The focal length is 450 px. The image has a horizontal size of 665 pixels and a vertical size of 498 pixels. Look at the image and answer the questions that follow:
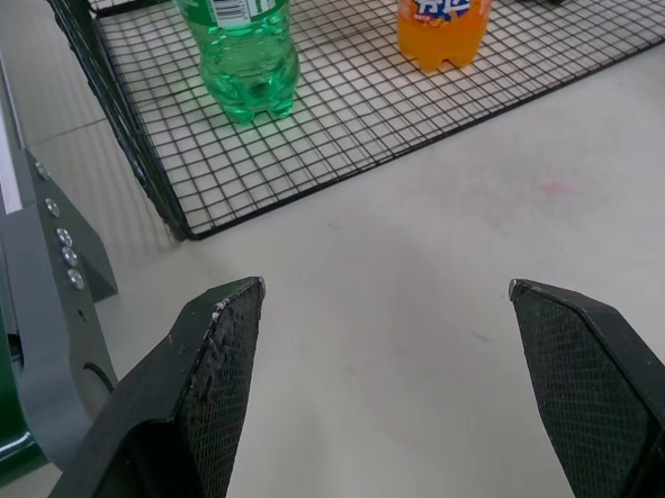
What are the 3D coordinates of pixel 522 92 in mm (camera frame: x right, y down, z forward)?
(130, -107, 299)

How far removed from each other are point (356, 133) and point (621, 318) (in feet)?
0.758

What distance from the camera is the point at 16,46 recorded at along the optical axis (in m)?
0.359

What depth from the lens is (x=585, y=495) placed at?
0.232 feet

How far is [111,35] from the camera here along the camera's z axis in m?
0.369

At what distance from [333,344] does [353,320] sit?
0.015 m

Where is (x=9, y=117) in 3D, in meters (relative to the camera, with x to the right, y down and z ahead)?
(-0.147, -0.060, 0.204)

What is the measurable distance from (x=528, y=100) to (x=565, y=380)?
26.3 centimetres

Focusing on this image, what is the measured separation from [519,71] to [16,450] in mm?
343

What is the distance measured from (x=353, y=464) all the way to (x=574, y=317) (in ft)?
0.400

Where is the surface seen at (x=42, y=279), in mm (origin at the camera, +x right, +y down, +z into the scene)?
(-92, 10, 142)

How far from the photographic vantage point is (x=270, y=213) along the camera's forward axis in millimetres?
249

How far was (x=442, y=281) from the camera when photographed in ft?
0.711

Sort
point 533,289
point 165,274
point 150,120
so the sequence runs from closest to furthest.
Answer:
point 533,289 < point 165,274 < point 150,120

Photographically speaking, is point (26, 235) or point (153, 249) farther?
point (153, 249)

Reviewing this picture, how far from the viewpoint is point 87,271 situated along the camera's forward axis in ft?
0.677

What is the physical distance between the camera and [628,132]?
27.1cm

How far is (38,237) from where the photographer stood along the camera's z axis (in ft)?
0.502

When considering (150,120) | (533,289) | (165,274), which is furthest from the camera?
(150,120)

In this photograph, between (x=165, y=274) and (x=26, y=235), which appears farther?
(x=165, y=274)

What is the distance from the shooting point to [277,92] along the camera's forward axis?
279 mm

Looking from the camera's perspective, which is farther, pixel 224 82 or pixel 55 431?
pixel 224 82

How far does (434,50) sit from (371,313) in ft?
0.634
